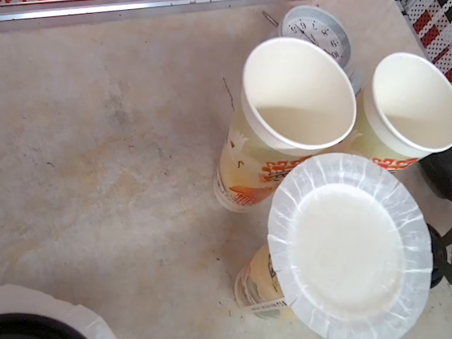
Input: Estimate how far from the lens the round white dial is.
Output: 0.466 metres.
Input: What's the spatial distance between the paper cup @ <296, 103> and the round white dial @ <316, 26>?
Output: 0.213 metres.
